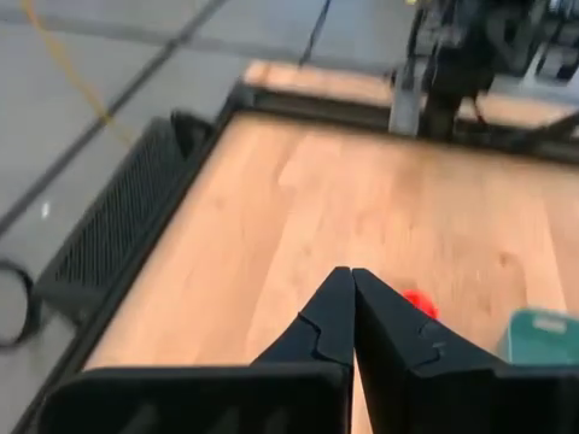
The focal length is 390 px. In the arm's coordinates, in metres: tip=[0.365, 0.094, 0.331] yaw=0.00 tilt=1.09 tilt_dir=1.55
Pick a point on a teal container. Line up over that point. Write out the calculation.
Teal container: at (550, 338)
Spot straight below the gripper: below the image
Offset right in the image ≈ 0.264 m
Offset up in the image ≈ 0.140 m
Image right, in the arm's axes = (cos(yaw), sin(yaw)) = (cos(0.00), sin(0.00)) = (1.000, 0.000)
Image up, in the arm's axes = (-sin(yaw), cos(yaw)) = (0.000, 1.000)
Move = offset right × image right + offset up × image up = 0.264 × (1.000, 0.000) + 0.140 × (0.000, 1.000) = (0.264, 0.140) m
New position = tip + move = (0.365, 0.094) + (0.264, 0.140) = (0.629, 0.234) m
Distance to move = √(0.264² + 0.140²) = 0.299 m
Already lined up (within 0.02 m)? 0.299 ≥ 0.02, so no
